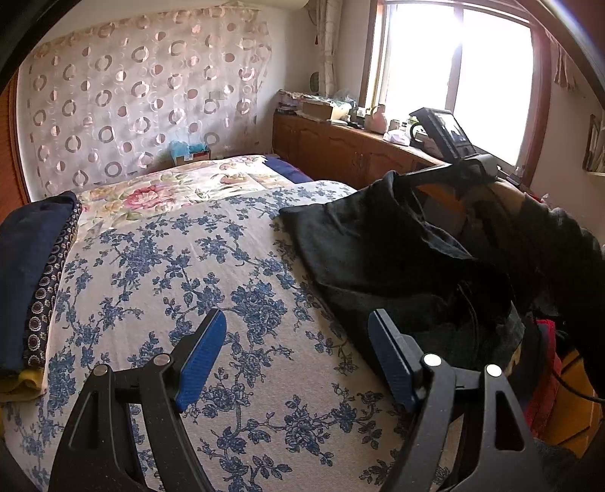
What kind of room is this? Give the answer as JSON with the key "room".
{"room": "bedroom"}
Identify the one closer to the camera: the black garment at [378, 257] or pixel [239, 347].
Pixel [239, 347].
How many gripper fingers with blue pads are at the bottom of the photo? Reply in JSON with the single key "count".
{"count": 2}
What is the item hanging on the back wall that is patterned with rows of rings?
a curtain
